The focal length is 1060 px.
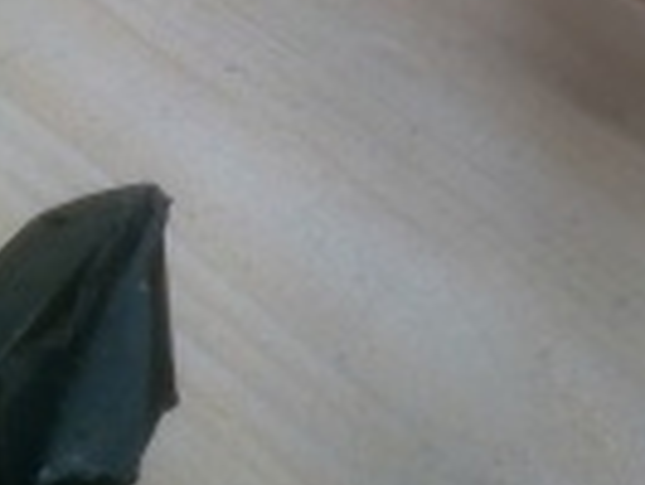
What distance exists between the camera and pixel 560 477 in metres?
0.126

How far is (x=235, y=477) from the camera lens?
5.16 inches

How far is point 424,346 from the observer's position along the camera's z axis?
0.135m

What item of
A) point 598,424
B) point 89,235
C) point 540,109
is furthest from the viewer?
point 540,109

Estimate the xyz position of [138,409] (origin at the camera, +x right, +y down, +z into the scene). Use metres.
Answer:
(-0.015, 0.014, 0.090)

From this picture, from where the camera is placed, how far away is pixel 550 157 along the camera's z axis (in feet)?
0.477

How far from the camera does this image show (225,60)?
160mm

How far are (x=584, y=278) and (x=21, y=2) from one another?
0.322 ft

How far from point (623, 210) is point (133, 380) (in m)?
0.077

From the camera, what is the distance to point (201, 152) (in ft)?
0.502

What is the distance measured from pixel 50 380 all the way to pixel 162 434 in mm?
63

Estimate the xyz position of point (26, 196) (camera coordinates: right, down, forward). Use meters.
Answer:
(-0.041, -0.007, 0.153)

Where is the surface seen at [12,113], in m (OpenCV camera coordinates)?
(-0.045, -0.019, 0.161)

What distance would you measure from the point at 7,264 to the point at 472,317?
7.0 cm

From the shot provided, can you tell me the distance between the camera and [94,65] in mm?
163

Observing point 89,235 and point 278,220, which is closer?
point 89,235

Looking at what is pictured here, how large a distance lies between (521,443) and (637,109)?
0.052 m

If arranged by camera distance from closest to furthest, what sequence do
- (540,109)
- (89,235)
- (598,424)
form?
1. (89,235)
2. (598,424)
3. (540,109)

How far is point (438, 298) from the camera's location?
5.43 inches

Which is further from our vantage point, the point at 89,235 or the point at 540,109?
the point at 540,109

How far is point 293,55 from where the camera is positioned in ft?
0.520
